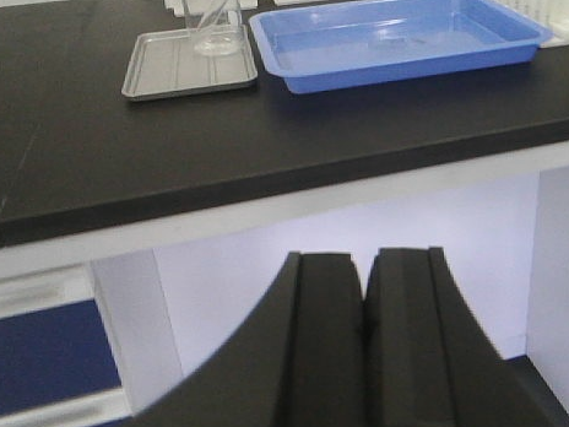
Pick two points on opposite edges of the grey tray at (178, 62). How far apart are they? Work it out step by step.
True size ≈ 14.6 cm
Edge pixels: (127, 69), (250, 53)
Apparent size = √((250 − 127)² + (69 − 53)²) = 124 px
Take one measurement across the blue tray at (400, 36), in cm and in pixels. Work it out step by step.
True size ≈ 32.8 cm
Edge pixels: (261, 55), (530, 19)
Apparent size = √((530 − 261)² + (55 − 19)²) = 271 px
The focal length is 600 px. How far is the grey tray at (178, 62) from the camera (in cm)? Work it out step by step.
Depth = focal length × true size / apparent size = 600 × 14.6 / 124 = 70.6 cm
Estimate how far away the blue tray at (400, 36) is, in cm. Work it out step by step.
Depth = focal length × true size / apparent size = 600 × 32.8 / 271 = 72.6 cm
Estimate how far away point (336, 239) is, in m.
1.013
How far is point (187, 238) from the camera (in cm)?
52.0
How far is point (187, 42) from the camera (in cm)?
82.3
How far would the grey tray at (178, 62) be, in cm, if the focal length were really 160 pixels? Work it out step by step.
Depth = focal length × true size / apparent size = 160 × 14.6 / 124 = 18.8 cm
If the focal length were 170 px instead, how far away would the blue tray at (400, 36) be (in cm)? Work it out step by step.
Depth = focal length × true size / apparent size = 170 × 32.8 / 271 = 20.6 cm
